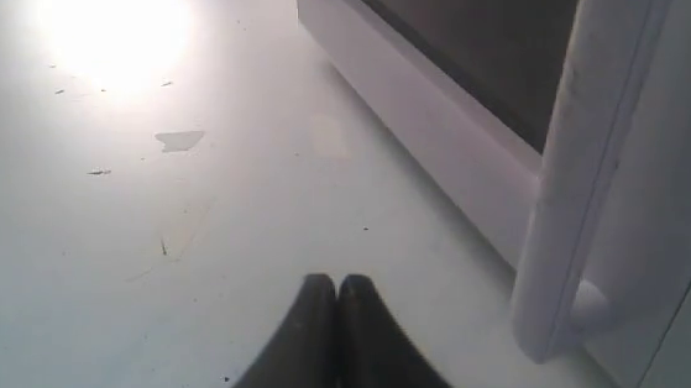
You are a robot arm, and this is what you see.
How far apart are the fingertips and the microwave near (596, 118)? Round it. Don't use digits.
three inches

